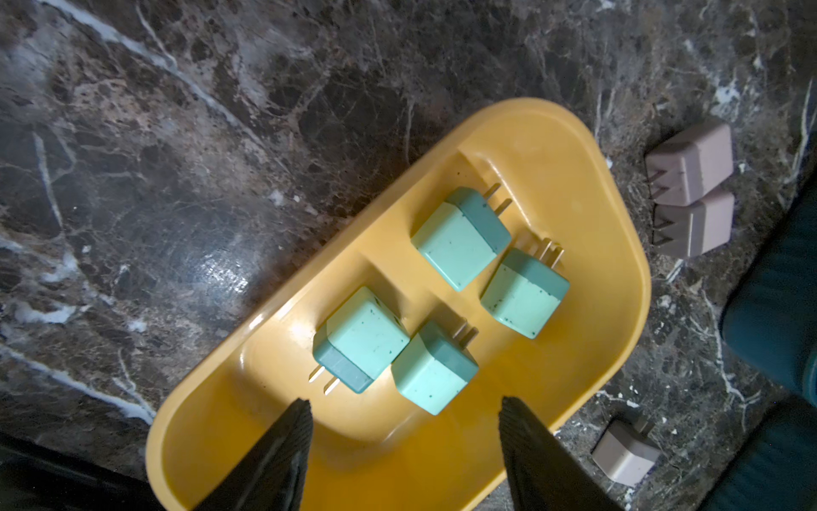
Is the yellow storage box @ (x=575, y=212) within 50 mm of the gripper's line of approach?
no
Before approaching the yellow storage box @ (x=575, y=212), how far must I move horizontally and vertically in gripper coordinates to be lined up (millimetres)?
99 to the right and 32 up
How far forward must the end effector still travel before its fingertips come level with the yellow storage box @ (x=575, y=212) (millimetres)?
94
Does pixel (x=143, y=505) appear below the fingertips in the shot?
yes
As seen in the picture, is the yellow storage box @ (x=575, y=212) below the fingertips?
no
